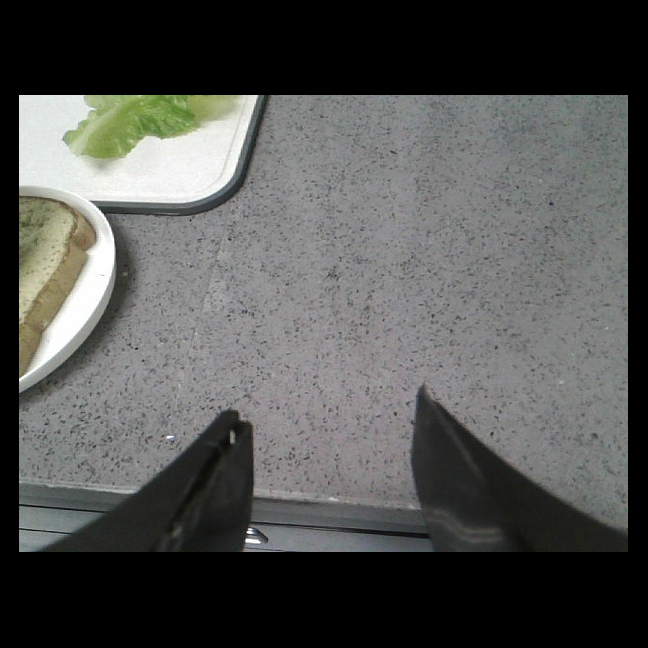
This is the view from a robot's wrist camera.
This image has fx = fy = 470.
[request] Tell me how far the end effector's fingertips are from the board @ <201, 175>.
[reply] 30.7 centimeters
